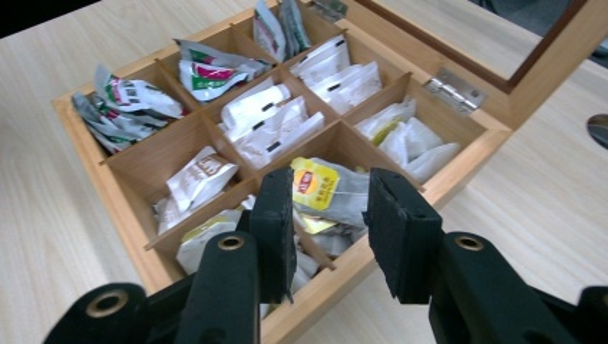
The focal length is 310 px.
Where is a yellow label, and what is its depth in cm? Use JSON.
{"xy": [316, 177], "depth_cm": 19.9}
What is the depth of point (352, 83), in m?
0.240
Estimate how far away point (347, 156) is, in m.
0.221
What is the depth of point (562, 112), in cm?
30.6
